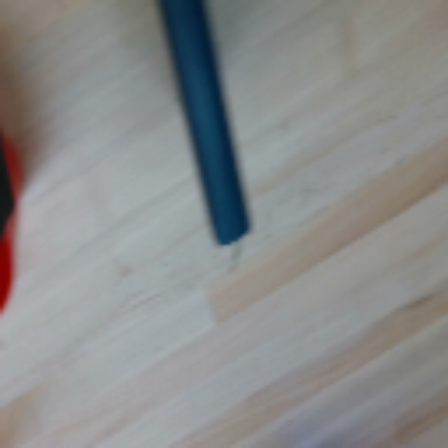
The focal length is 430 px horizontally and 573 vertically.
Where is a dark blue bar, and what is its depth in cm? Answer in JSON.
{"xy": [204, 113], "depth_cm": 18.7}
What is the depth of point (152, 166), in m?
0.33
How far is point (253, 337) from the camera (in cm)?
40.4
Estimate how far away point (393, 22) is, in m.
0.33
